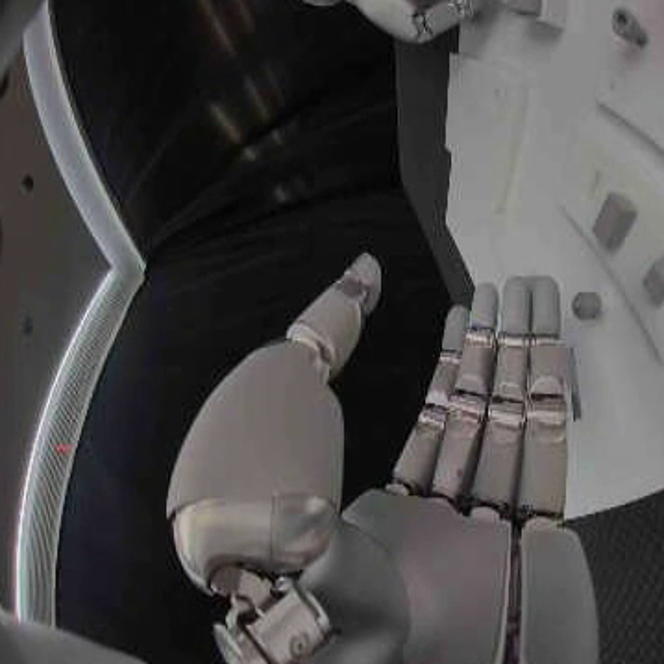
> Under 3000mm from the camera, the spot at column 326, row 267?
yes
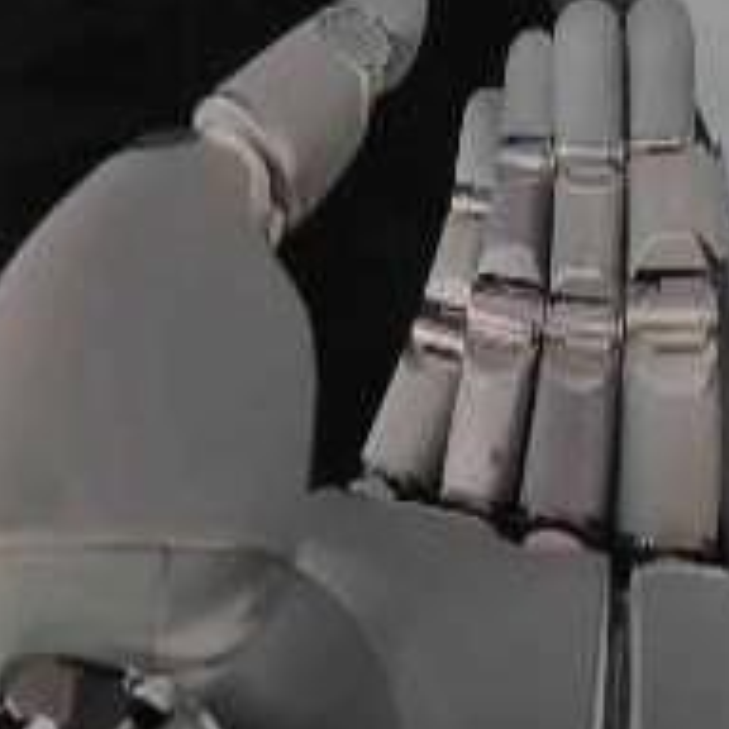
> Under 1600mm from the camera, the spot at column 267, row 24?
yes
